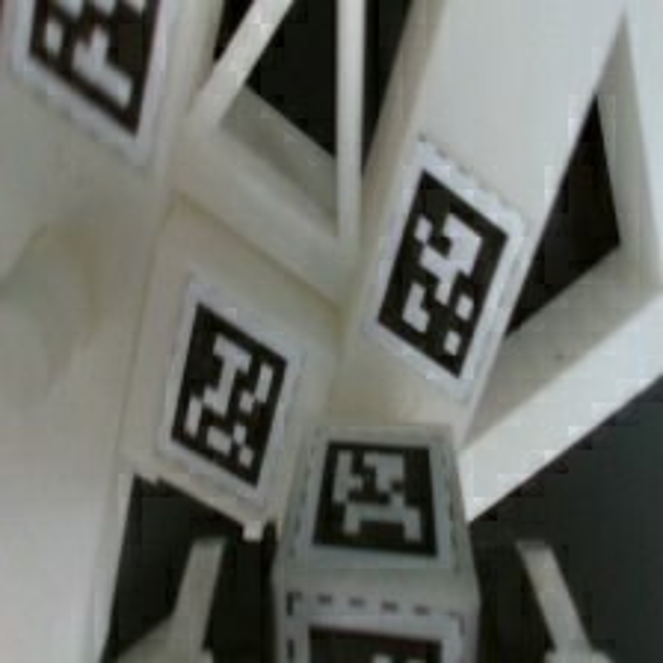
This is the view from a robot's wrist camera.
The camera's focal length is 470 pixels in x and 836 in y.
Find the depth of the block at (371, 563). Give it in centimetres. 6.6 cm
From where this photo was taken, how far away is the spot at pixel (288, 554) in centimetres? 6.7 cm
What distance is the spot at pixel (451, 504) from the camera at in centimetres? 7.3 cm
